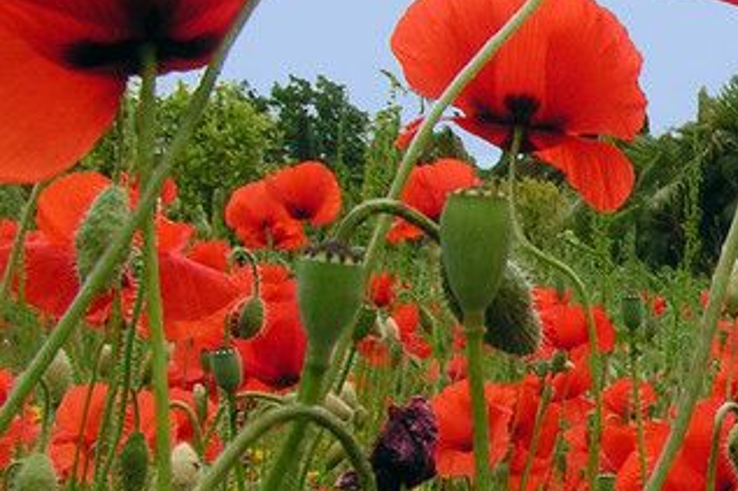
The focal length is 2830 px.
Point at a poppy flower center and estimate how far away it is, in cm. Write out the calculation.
Pixel: (143, 33)
Edge pixels: (66, 61), (215, 33)
Apparent size = sqrt((215 - 66)**2 + (61 - 33)**2) = 152 px
Real size ~ 2.1 cm
Distance from the camera = focal length * real size / apparent size = 2830 * 2.1 / 152 = 39.1 cm
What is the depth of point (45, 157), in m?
0.397
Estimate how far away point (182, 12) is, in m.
0.386
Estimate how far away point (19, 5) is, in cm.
38.3
